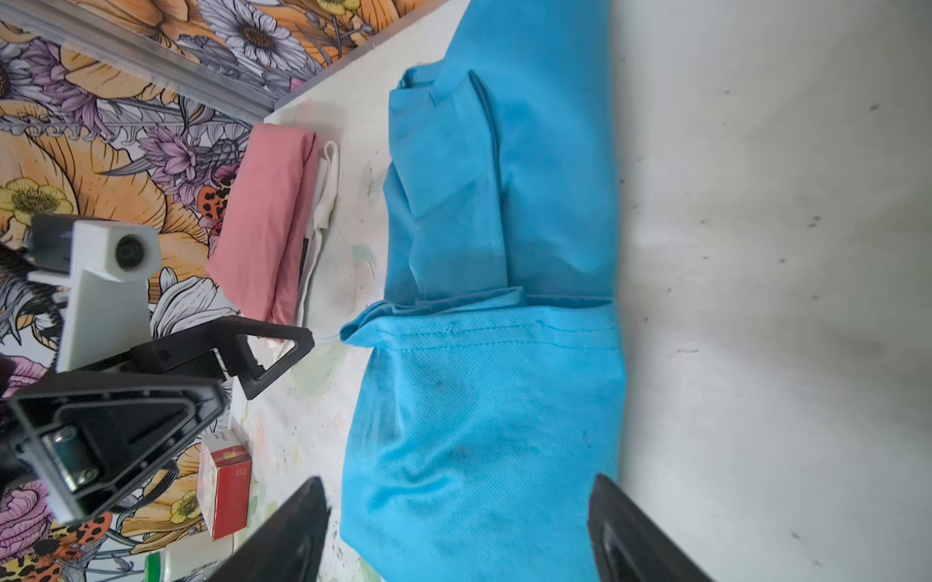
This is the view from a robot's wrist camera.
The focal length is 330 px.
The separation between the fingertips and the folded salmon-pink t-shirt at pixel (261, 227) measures 40 cm.
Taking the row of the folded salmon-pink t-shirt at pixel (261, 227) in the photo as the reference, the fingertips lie below it.
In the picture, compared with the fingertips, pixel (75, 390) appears higher.
